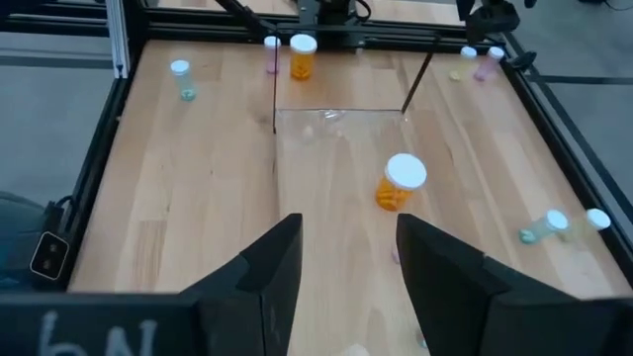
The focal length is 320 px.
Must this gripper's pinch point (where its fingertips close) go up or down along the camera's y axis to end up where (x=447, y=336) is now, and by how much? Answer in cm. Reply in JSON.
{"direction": "down", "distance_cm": 1.9}

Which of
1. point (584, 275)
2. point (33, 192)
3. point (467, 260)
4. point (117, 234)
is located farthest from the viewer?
point (33, 192)

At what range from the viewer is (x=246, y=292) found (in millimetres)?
60

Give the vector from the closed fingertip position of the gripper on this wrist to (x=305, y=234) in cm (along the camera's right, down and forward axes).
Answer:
(-2.3, 4.9, 26.6)

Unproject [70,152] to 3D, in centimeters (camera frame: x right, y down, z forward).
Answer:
(-102.8, -9.9, 133.4)

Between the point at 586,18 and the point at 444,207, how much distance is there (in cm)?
329.3

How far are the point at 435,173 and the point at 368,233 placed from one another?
18.7 centimetres

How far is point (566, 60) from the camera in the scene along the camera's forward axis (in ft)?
7.446

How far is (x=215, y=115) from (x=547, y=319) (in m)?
0.523

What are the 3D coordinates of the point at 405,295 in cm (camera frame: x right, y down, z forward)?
(9.7, 12.9, 34.9)

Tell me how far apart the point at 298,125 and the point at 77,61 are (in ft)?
5.681

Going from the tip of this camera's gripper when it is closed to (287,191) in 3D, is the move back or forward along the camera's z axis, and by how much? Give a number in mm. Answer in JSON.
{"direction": "forward", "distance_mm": 295}

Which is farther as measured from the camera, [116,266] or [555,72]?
[555,72]

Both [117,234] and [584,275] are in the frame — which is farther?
[584,275]

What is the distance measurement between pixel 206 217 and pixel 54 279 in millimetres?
168

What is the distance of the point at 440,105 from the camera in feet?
1.945

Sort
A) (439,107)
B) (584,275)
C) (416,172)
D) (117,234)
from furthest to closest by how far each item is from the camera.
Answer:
(439,107)
(584,275)
(117,234)
(416,172)

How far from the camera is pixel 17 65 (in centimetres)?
156.0

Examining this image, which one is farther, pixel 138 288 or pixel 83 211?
pixel 83 211

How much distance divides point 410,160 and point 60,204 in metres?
0.423

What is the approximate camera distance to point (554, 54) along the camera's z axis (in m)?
2.294

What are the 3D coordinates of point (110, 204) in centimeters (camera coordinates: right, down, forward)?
(-26.8, 3.6, 41.5)

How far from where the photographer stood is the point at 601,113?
197.9cm

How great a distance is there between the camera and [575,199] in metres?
0.506

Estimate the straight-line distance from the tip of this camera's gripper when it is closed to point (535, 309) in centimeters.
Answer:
6.5

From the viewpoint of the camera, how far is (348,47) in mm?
644

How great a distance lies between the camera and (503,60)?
26.34 inches
